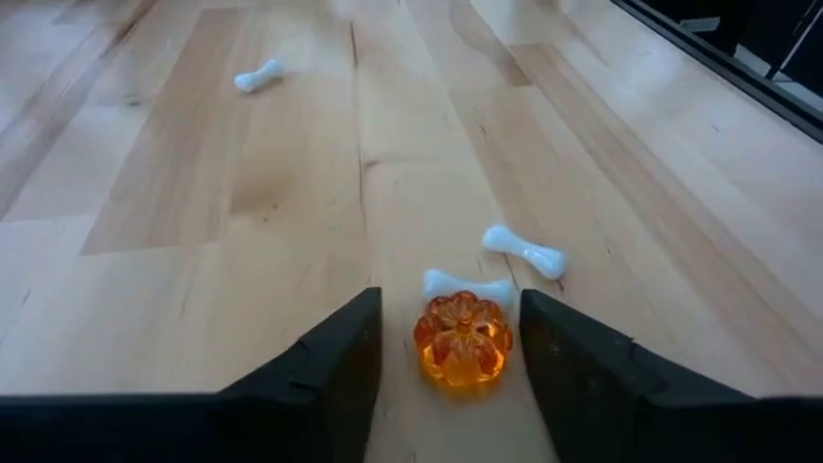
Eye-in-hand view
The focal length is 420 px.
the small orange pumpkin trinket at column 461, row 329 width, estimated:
0.9 inches
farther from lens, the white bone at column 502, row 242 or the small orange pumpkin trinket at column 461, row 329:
the white bone
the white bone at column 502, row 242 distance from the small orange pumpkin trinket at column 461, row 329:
1.4 inches
